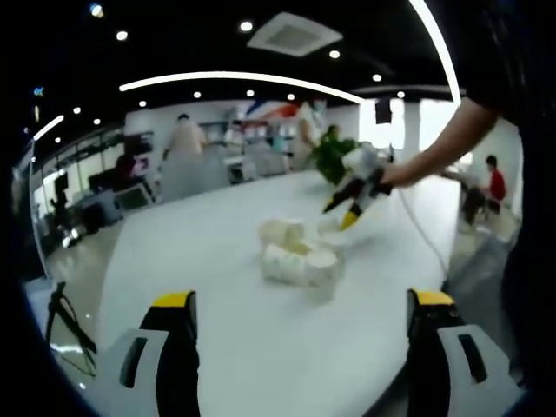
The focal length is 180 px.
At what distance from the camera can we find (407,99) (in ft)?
12.23

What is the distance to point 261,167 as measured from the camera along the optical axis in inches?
101.92

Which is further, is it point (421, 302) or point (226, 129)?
point (226, 129)

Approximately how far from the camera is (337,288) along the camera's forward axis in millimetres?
338

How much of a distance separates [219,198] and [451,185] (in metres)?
1.77

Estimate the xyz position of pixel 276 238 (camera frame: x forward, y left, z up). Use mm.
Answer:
(398, 44, -53)

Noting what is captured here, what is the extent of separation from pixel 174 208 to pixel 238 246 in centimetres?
60.9

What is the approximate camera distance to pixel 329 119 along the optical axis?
18.393 feet

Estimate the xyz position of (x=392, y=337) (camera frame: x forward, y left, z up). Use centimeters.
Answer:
(21.6, -15.0, -19.6)

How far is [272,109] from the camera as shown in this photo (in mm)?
4866

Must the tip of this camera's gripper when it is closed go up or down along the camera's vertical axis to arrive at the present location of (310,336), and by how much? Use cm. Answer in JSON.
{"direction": "down", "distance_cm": 14.0}

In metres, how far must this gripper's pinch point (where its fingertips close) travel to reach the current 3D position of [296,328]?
0.19

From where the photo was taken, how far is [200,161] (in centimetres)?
103.1

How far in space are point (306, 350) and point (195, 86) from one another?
5.39m

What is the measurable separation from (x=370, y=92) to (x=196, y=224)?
215.25 inches

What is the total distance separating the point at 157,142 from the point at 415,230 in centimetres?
508.4

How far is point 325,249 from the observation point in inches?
13.56

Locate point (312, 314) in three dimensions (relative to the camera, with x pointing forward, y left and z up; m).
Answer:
(0.283, -0.026, -0.173)

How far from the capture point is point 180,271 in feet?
1.24

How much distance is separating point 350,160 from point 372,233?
0.845ft

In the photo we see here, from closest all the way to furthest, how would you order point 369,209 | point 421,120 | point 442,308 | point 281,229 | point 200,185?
point 442,308
point 281,229
point 369,209
point 200,185
point 421,120

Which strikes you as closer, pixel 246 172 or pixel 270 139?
pixel 246 172

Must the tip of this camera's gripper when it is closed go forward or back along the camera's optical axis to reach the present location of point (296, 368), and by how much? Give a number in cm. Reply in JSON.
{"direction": "forward", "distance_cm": 6.4}

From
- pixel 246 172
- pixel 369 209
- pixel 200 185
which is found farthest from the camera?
pixel 246 172

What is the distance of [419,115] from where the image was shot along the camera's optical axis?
3643mm

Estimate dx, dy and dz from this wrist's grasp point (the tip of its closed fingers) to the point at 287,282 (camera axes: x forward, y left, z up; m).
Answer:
(0.237, 0.018, -0.091)

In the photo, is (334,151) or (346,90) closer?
(334,151)
